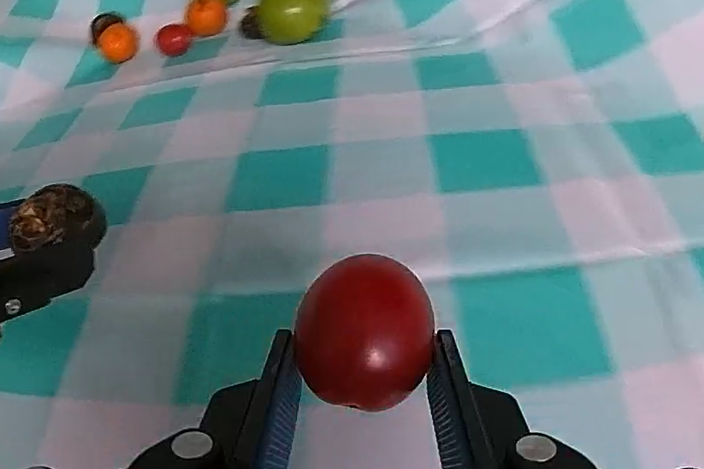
Looking from the camera, where would a wedge on the red fruit at (362, 323) stop it from drifting sideways into the red cherry tomato at (172, 38), right or left?
A) right
B) left
=> B
If a depth cutoff kept only the closer of the green fruit at (291, 11) and the red fruit at (362, 323), would the green fruit at (291, 11) be cut out?
A) yes
B) no
=> A
Between the claim that the red fruit at (362, 323) is further left than the red cherry tomato at (172, 38) and the claim that the red cherry tomato at (172, 38) is further left than the red fruit at (362, 323), which is correct, the first claim or the second claim?
A) the second claim
B) the first claim
=> A
Someone ordered these by distance from the lens, farthest first: the green fruit at (291, 11), then the red fruit at (362, 323). Is that correct or wrong?
A) correct
B) wrong
=> A
Does the green fruit at (291, 11) need a smaller clear spot on the shelf than the red fruit at (362, 323) before the robot sets it down?
A) yes
B) no
=> B
